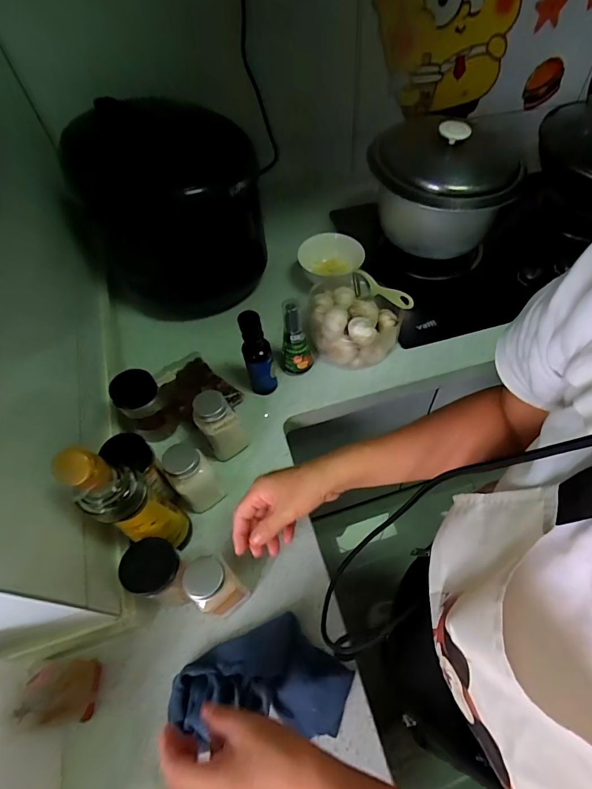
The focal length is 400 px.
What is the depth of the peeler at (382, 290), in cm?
71.2
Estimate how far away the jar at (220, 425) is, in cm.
57.6
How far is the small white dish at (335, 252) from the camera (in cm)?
78.8
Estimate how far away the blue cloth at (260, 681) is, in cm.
46.2
